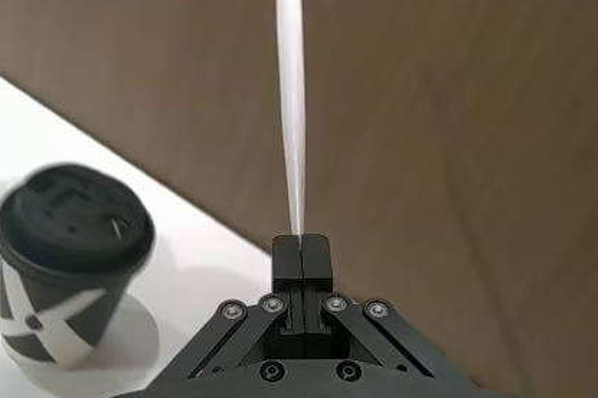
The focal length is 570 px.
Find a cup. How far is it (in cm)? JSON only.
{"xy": [74, 230], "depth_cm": 28.9}
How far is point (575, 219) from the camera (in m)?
0.39
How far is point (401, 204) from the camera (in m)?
0.44
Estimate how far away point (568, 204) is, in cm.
38.9
